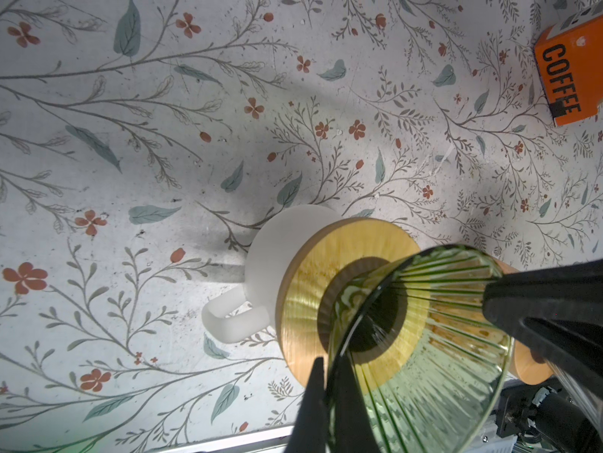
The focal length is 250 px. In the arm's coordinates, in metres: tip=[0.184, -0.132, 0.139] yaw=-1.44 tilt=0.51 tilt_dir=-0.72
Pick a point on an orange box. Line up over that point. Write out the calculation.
Orange box: pixel (599, 52)
Going straight down, the gripper lands at: (305, 337)
Offset right in the image ~ 0.360 m
Offset up in the image ~ 0.203 m
Image right, in the arm's axes = (cos(yaw), sin(yaw)) = (cos(-1.44), sin(-1.44)) = (0.130, -0.991)
Image up, in the arm's axes = (-sin(yaw), cos(yaw)) = (0.991, 0.130)
Move = offset right * image right + offset up * image up = 0.360 * (0.130, -0.991) + 0.203 * (0.991, 0.130) = (0.248, -0.330) m
Target = tip + move = (0.184, -0.132) + (0.248, -0.330) = (0.432, -0.462) m
Distance to move = sqrt(0.248**2 + (-0.330)**2) = 0.413 m
Lined up before moving (within 0.02 m)? 0.413 >= 0.02, so no
